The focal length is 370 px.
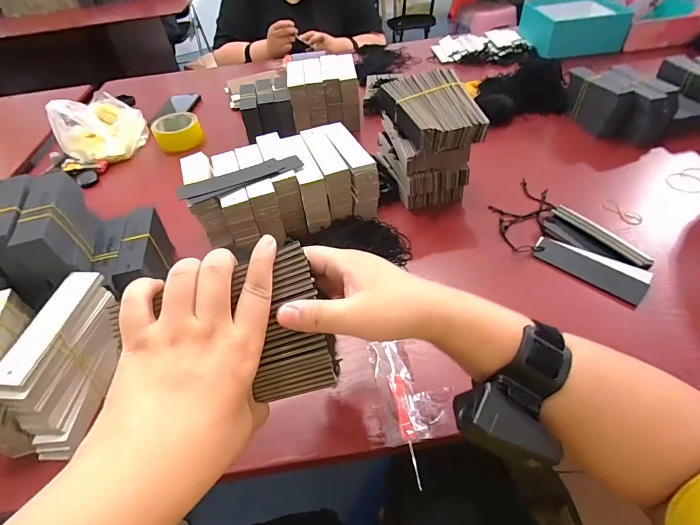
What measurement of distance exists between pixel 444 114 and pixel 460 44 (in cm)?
77.2

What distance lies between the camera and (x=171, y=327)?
21.2 cm

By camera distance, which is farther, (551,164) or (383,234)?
(551,164)

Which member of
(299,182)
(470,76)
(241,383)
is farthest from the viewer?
(470,76)

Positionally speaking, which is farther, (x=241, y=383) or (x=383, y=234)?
(x=383, y=234)

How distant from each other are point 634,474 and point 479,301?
0.519 feet

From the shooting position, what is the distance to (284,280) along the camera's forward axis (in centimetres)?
25.9

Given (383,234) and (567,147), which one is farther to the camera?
(567,147)

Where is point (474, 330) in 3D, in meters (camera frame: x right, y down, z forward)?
(0.085, 0.047, 0.254)

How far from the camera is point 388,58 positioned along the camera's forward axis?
3.694 ft

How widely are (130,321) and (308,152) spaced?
1.212 ft

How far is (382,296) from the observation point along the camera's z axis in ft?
0.81

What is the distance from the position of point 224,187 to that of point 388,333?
32.4 cm

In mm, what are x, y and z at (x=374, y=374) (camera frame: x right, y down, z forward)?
(26, 119, 395)

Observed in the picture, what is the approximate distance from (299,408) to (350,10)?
1.67 m

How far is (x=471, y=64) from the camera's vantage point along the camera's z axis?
3.408ft

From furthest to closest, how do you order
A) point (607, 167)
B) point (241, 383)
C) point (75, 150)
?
point (75, 150) → point (607, 167) → point (241, 383)

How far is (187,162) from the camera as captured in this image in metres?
0.53

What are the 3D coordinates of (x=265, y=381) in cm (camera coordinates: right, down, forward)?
(-5.8, 8.2, 25.8)

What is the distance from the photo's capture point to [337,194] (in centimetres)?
50.8

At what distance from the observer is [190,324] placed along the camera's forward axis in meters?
0.21

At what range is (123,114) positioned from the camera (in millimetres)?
834

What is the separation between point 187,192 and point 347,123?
0.42 m
